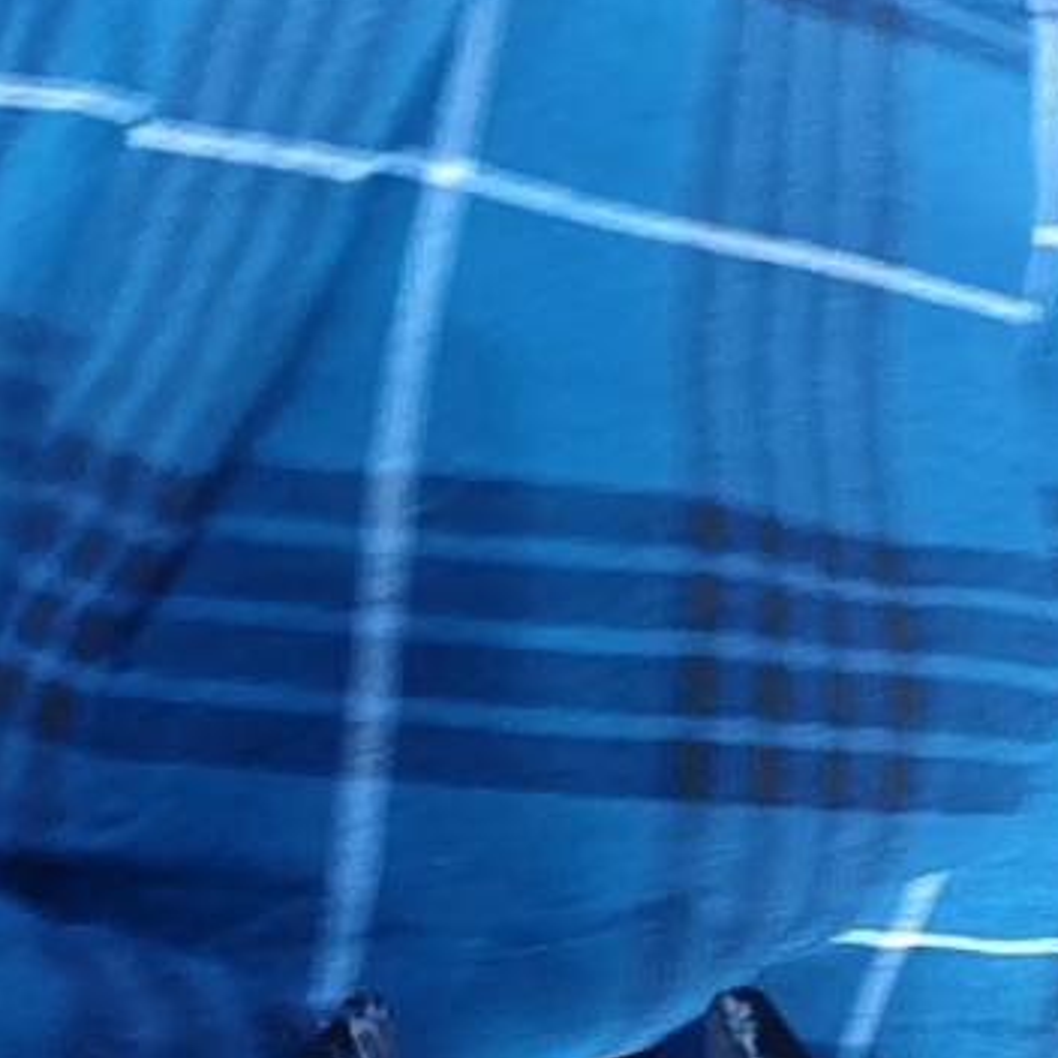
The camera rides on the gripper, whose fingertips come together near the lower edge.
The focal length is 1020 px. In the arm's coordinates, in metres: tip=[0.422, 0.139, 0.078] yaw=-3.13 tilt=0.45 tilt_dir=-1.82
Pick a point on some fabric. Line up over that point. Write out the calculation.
Fabric: pixel (479, 401)
Going straight down, the gripper lands at: (532, 960)
Gap right in the image ≈ -0.004 m
Gap up in the image ≈ 0.067 m
Image right, in the arm's axes = (cos(yaw), sin(yaw)) = (cos(-3.13), sin(-3.13)) = (-1.000, -0.012)
Image up, in the arm's axes = (-sin(yaw), cos(yaw)) = (0.012, -1.000)
Move = gap right · image right + gap up · image up = -0.004 · (-1.000, -0.012) + 0.067 · (0.012, -1.000) = (0.005, -0.067) m
New position = tip + move = (0.422, 0.139) + (0.005, -0.067) = (0.427, 0.072) m
Distance to move = √(0.005² + (-0.067)²) = 0.067 m
Lined up already (within 0.02 m)? 0.067 ≥ 0.02, so no
